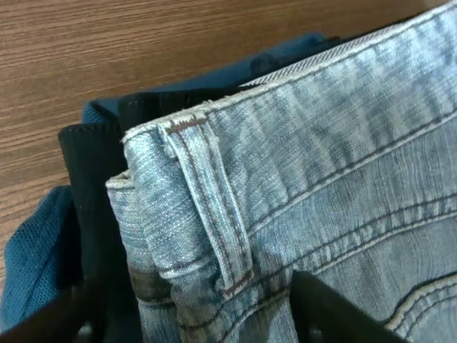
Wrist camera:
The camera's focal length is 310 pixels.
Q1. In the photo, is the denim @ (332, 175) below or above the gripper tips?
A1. Above

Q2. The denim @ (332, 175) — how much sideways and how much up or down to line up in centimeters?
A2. Right: 4.4 centimeters; up: 2.6 centimeters

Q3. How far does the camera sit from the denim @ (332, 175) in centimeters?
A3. 10.6 centimeters

